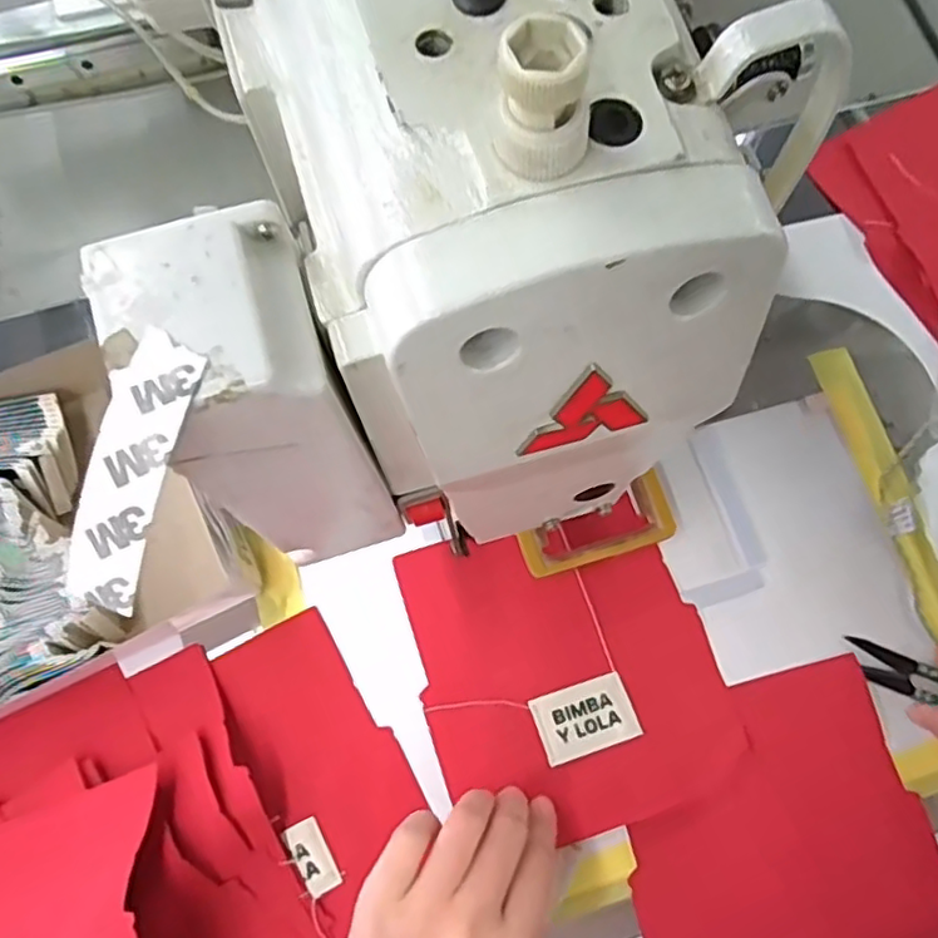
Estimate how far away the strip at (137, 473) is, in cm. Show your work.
Opposite edges: (164, 331), (84, 607)
True size ≈ 6.0 cm
Apparent size = sqrt((164 - 84)^2 + (607 - 331)^2) = 287 px
Focal length ≈ 730 px
Distance = focal length * true size / apparent size = 730 * 6.0 / 287 = 15.3 cm
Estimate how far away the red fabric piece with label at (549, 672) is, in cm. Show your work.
Opposite edges: (421, 699), (732, 702)
True size ≈ 15.9 cm
Apparent size = sqrt((732 - 421)^2 + (702 - 699)^2) = 311 px
Distance = focal length * true size / apparent size = 730 * 15.9 / 311 = 37.3 cm
